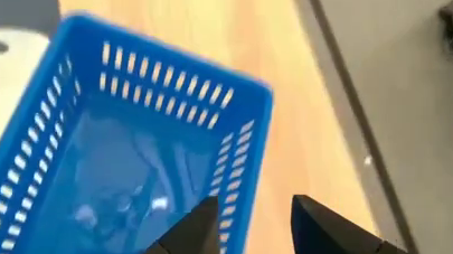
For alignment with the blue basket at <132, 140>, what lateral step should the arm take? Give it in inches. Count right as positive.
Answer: -2.6
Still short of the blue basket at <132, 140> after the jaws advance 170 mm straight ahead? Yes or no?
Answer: No.
